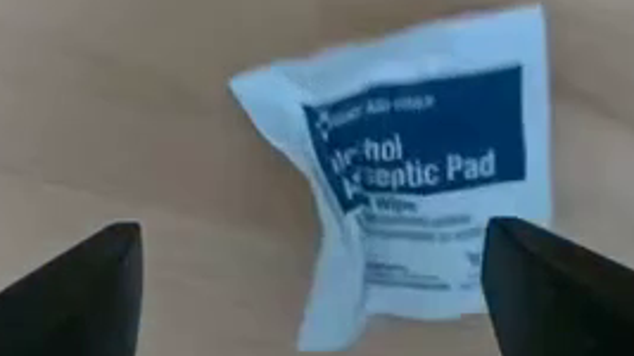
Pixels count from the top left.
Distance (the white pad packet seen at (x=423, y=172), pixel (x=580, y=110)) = 1.1 in
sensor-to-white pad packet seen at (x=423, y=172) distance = 4.8 in
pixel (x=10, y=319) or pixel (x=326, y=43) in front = Pixel (x=10, y=319)
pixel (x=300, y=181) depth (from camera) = 5.0 in
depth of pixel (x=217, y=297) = 5.2 in
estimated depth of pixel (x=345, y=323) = 5.2 in
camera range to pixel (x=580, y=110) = 5.0 in
